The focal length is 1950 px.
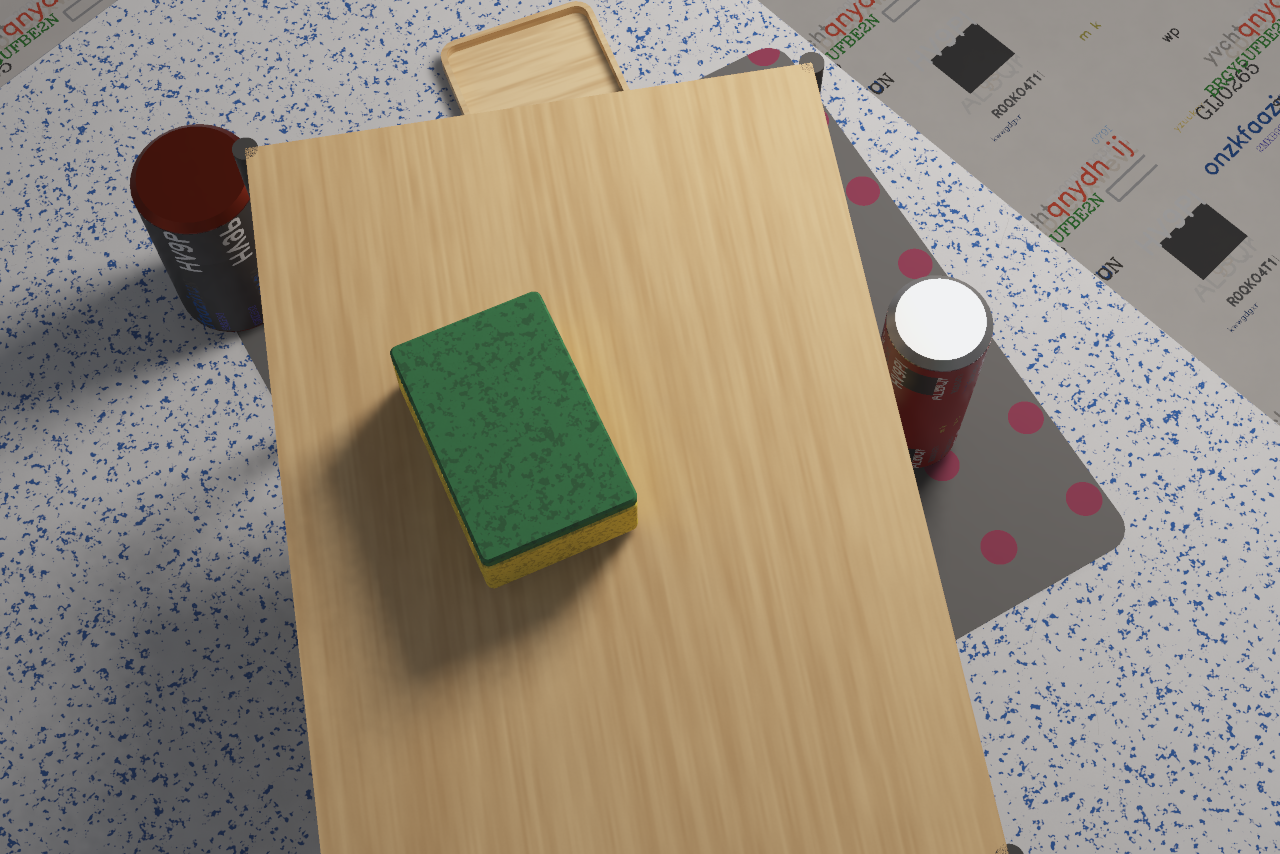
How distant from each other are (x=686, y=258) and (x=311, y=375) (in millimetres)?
162

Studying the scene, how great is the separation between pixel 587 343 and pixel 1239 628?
1.443ft

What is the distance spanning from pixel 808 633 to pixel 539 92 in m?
0.52

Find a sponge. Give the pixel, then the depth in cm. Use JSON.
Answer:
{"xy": [515, 439], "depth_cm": 74.6}

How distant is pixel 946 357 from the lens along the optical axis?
954 mm

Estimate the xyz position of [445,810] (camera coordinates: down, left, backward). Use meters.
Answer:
(0.142, 0.072, -0.722)

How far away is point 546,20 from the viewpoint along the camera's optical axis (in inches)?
46.89

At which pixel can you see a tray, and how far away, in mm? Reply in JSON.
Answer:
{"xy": [532, 61], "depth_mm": 1181}

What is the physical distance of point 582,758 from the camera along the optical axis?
2.392ft

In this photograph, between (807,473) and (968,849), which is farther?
(807,473)

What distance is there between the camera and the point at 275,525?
106.6 cm

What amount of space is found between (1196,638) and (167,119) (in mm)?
665

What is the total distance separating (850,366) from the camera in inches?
31.22

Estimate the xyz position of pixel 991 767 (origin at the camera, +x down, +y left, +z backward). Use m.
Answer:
(0.176, -0.182, -1.009)

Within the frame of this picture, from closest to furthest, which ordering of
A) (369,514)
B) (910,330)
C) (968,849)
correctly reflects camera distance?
(968,849) → (369,514) → (910,330)

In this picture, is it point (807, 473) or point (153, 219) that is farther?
point (153, 219)

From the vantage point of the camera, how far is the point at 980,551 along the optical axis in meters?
1.06

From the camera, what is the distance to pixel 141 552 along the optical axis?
3.479 ft

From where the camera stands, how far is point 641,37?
1.19m
